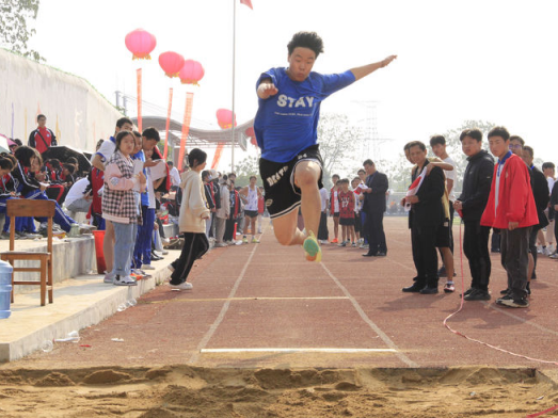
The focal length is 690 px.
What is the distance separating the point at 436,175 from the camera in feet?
27.2

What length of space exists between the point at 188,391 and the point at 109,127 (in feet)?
109

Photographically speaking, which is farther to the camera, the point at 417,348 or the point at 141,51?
the point at 141,51

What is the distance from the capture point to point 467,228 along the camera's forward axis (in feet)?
25.9

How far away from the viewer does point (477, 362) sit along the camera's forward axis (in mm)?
4400

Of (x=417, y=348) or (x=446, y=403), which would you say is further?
(x=417, y=348)

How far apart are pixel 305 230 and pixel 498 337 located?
174 centimetres

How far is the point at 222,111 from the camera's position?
41.1 meters

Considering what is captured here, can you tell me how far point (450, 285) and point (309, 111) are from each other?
3.68 meters

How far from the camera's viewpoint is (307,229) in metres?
5.71

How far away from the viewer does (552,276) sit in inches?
414

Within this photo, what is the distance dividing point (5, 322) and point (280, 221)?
2.32 m

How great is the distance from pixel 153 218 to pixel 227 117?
3238cm

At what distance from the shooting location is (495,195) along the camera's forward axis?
7199 mm

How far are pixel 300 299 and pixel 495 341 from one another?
9.93ft

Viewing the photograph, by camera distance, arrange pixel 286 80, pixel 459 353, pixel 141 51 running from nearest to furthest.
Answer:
pixel 459 353
pixel 286 80
pixel 141 51

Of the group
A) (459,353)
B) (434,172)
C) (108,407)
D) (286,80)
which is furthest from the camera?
(434,172)

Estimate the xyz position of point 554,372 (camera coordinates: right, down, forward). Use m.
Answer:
(1.59, 0.95, 4.00)

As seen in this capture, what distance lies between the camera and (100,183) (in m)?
9.75

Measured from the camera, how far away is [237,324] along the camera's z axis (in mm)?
6107

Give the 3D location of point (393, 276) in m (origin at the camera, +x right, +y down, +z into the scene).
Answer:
(1.75, 1.04, 10.60)

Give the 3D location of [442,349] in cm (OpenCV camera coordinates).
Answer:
(115, 99, 486)

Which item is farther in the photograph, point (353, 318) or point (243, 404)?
point (353, 318)
